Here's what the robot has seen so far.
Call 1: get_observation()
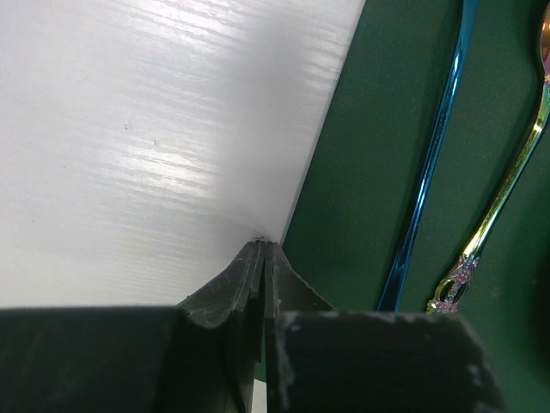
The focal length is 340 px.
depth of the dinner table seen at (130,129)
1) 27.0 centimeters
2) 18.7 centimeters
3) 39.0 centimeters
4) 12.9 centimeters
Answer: 4
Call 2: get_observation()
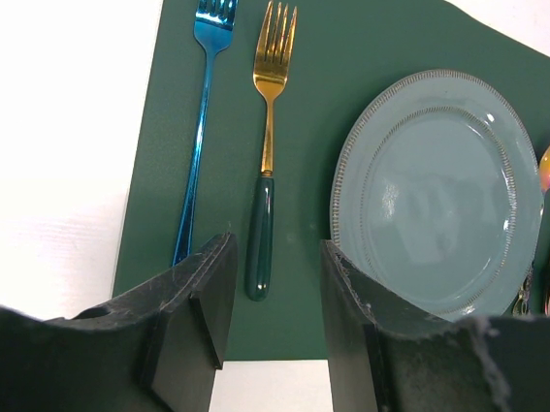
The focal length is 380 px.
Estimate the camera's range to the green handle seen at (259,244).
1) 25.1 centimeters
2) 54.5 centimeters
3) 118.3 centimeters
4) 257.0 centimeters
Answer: 1
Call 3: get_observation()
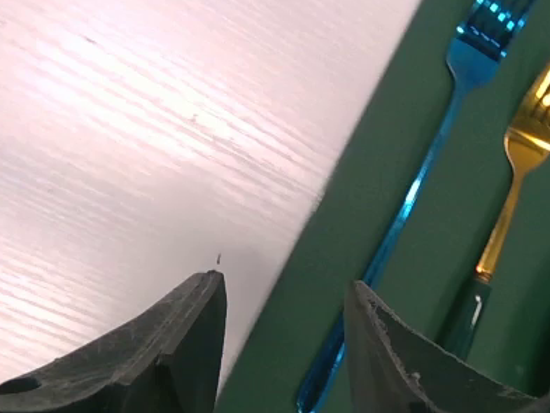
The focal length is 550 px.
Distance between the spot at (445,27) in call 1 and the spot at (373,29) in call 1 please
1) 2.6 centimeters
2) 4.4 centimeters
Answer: 1
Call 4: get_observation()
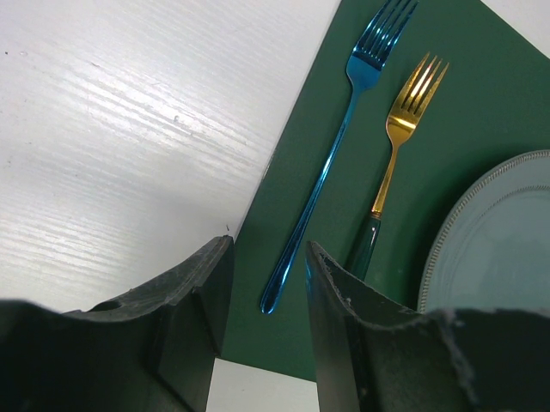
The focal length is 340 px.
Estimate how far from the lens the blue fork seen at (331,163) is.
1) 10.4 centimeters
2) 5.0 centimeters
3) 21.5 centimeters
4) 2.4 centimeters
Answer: 3
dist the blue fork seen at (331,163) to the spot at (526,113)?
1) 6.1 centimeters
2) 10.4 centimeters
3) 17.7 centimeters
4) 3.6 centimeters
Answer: 3
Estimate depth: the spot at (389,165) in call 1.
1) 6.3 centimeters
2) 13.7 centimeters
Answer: 2
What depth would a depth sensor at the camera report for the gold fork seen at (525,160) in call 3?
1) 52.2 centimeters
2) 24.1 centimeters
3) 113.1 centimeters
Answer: 2
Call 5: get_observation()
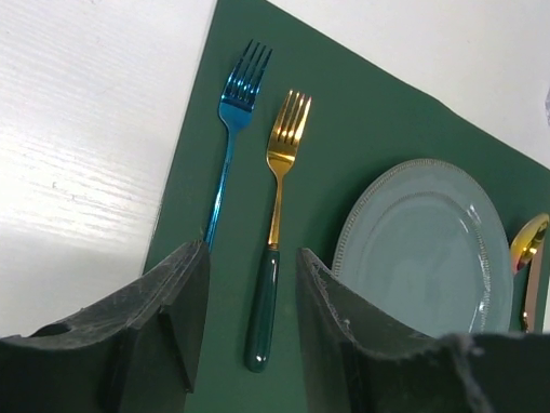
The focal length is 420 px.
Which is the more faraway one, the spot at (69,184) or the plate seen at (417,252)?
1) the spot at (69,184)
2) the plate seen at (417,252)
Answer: 2
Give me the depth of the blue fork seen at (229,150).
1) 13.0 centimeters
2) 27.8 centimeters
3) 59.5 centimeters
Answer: 2
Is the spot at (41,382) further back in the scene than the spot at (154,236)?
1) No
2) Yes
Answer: 1
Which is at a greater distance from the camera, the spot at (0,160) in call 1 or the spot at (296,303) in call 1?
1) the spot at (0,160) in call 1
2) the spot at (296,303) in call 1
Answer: 1
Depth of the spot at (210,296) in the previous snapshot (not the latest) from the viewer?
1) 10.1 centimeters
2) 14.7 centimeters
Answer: 1
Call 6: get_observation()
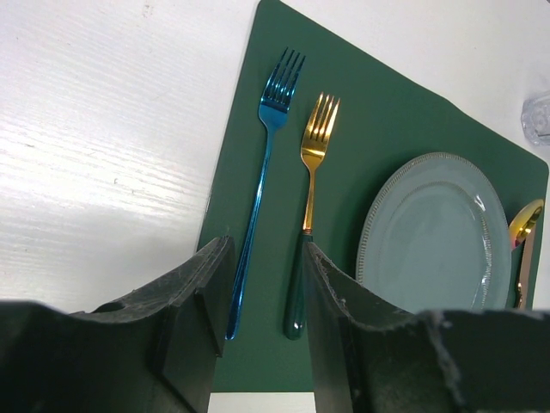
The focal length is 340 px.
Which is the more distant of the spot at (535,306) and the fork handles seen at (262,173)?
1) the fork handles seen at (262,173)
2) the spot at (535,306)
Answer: 2
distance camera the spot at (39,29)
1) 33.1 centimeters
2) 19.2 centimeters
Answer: 2
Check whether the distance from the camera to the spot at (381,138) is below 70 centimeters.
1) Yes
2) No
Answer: 1
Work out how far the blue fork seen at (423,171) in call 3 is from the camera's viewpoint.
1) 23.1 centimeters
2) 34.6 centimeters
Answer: 1
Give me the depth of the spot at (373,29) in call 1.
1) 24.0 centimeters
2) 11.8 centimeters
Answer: 2
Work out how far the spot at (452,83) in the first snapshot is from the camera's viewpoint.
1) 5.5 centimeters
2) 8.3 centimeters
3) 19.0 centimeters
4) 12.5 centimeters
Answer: 4
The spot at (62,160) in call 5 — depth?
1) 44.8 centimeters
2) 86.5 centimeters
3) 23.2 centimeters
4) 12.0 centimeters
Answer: 3
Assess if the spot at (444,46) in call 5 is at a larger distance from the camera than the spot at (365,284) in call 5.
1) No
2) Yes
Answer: 2
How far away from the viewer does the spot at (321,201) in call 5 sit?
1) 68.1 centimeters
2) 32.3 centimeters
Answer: 2
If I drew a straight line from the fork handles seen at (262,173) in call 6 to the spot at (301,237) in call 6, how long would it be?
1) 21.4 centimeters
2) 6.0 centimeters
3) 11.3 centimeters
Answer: 2
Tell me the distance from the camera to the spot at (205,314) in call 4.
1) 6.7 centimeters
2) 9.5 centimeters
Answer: 2
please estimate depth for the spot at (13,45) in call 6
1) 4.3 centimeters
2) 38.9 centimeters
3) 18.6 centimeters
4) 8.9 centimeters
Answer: 3
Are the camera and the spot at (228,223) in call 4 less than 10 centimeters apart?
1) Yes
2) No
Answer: 2
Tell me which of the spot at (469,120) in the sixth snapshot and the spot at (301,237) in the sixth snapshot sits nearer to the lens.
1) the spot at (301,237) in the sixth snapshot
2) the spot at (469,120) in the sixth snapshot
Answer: 1
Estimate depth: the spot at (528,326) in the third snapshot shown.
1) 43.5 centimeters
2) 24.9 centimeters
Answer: 2
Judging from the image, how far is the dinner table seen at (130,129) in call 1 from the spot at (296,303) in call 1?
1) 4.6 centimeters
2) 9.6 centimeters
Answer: 2
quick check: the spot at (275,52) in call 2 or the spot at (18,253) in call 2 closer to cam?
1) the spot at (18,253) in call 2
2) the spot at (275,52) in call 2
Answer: 1
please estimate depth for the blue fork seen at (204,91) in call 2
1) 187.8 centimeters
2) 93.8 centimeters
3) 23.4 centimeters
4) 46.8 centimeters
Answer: 3
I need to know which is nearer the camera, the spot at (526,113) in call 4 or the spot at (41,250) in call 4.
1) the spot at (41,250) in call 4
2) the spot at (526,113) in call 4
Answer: 1
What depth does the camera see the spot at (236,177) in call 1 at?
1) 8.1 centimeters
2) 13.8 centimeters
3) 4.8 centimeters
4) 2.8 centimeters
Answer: 2
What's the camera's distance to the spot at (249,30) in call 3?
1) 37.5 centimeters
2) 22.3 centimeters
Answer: 2
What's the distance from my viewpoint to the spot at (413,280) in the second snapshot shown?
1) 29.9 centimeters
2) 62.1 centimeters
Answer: 1
